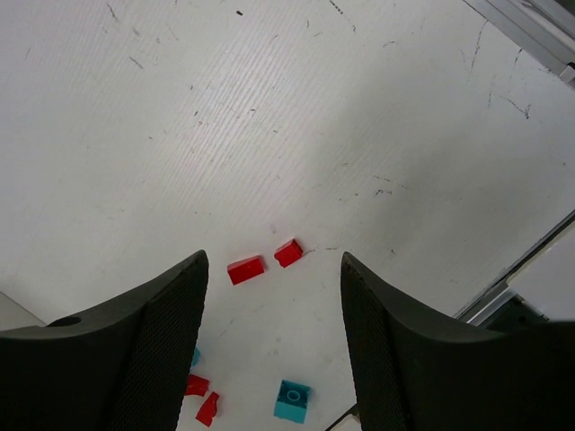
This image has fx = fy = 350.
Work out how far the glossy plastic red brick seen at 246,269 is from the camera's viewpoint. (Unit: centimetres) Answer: It's roughly 33.1 centimetres from the lens.
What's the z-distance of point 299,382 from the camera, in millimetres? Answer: Maybe 371 millimetres.
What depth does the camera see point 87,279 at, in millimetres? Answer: Approximately 386 millimetres.
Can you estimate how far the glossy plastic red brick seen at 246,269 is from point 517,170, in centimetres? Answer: 24.3 centimetres
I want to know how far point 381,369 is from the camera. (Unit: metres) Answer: The depth is 0.083 metres.
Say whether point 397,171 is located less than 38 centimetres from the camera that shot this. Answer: Yes.
